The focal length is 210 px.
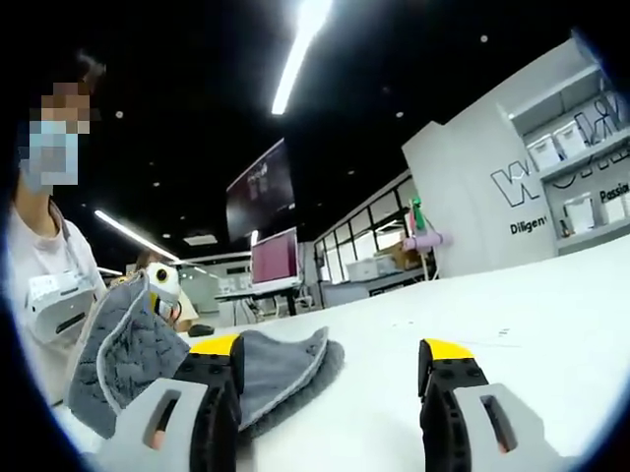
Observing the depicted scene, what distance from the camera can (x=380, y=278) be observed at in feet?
7.842

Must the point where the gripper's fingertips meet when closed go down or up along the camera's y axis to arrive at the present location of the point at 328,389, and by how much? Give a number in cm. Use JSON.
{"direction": "down", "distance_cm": 10.5}

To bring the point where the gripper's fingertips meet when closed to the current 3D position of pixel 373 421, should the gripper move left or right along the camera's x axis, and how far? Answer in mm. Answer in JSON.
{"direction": "right", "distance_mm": 26}

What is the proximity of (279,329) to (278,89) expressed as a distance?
194.2 centimetres

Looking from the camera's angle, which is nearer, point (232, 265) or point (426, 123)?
point (426, 123)

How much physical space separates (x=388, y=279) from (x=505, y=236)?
1.561 m

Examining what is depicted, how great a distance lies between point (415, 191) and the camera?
3596mm

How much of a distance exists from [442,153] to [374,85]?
50.43 inches

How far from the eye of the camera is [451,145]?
7.098 feet

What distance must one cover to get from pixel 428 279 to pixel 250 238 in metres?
2.259

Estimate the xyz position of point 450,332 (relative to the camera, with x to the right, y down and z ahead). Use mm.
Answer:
(190, 133, 262)

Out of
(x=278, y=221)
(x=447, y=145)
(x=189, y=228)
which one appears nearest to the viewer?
(x=278, y=221)

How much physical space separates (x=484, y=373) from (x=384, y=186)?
4.493 metres

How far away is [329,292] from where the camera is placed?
299.9 cm

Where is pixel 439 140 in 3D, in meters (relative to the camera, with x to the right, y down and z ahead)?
(1.537, -1.469, 2.286)

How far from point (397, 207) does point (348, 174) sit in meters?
1.274

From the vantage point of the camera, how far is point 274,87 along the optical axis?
1606 millimetres

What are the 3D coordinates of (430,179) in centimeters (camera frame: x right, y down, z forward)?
(140.4, -92.1, 248.8)

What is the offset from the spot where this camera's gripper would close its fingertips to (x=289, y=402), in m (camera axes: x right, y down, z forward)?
(-0.051, 0.109, 0.045)

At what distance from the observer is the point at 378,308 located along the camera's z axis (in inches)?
24.97

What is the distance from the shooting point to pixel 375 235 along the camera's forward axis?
191.33 inches

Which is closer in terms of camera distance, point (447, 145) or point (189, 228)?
point (447, 145)

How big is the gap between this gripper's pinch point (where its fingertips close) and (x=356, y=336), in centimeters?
28.5

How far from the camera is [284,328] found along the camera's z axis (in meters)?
0.575

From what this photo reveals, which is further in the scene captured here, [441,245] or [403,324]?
[441,245]

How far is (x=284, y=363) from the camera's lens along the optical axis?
24.9 cm

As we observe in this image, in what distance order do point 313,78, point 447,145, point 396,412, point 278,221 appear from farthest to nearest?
point 447,145 > point 313,78 > point 278,221 > point 396,412
